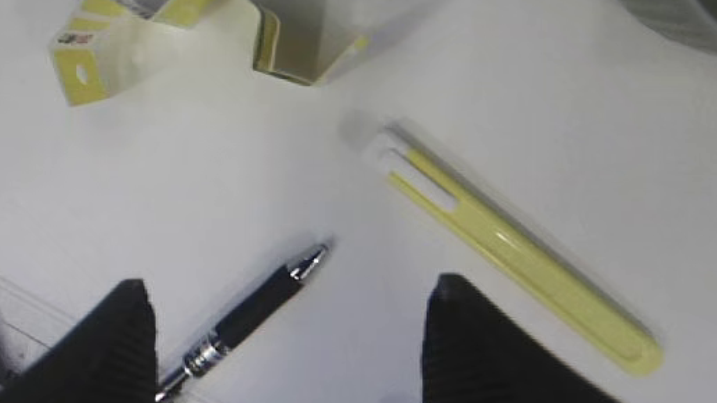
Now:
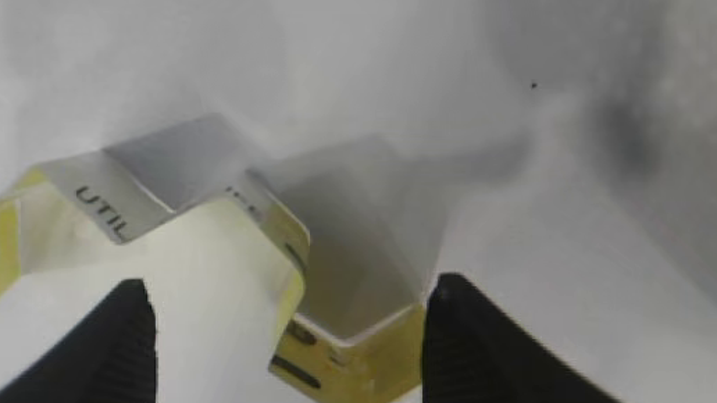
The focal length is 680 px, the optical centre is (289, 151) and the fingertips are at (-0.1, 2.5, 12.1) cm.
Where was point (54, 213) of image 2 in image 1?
[116, 51]
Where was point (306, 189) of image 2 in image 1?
out of view
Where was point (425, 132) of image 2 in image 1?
out of view
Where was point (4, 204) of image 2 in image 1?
[83, 43]
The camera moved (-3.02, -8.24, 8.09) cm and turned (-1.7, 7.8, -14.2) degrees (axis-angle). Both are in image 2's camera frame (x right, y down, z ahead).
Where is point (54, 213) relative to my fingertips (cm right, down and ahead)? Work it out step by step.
In image 1: (116, 51)
Lens distortion: small
With the camera's turn undone = (116, 51) rotated by (1.7, -7.8, 14.2) degrees = (47, -27)
Disparity in y = -27 − 213 = -240 px
Pixels from centre = -27 − 151 = -178 px
Depth = (focal length × move down − pixels from centre × move ahead) / disparity = (680 × (-8.24) − (-178) × 8.09) / (-240) = (-5603.2 − (-1440.02)) / (-240) = -4163.18 / (-240) = 17.3 cm
Right of the camera = (x − centre x) × depth / focal length = (54 − 289) × 17.3 / 680 = -6.0 cm
Down from the camera = (y − centre y) × depth / focal length = (213 − 151) × 17.3 / 680 = 1.6 cm
From the fingertips = (right, down, depth) − fingertips = (-6.0, 1.6, 17.3) − (-0.1, 2.5, 12.1) = (-5.9, -0.9, 5.2) cm
Between the fingers? no
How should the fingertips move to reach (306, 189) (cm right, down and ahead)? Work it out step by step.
In image 1: out of view, so can't triangulate
Depth by eye ≈ 16.9 cm
Right of the camera = (x − centre x) × depth / focal length = (306 − 289) × 16.9 / 680 = 0.4 cm
Down from the camera = (y − centre y) × depth / focal length = (189 − 151) × 16.9 / 680 = 0.9 cm
From the fingertips = (right, down, depth) − fingertips = (0.4, 0.9, 16.9) − (-0.1, 2.5, 12.1) = (0.5, -1.6, 4.8) cm
Between the fingers? no
